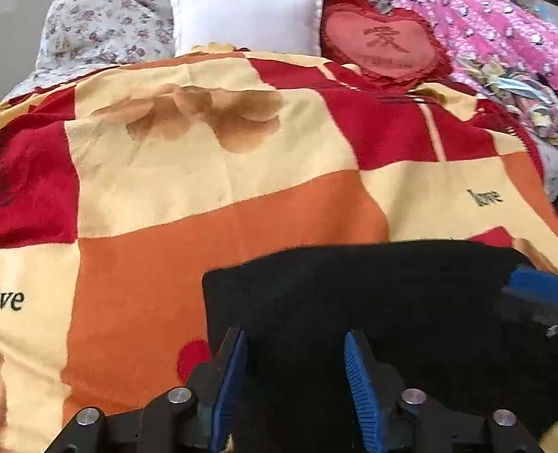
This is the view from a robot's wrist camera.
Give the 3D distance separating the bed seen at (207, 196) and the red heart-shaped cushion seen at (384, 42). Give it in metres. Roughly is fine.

They're about 0.78 metres apart.

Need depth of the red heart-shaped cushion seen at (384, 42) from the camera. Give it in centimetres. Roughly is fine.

It's roughly 74 centimetres from the lens.

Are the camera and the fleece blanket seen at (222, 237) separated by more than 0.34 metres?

No.

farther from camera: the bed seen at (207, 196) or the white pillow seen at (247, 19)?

The white pillow.

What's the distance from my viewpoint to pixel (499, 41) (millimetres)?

Somewhere near 761 millimetres.

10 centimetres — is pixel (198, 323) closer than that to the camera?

No.

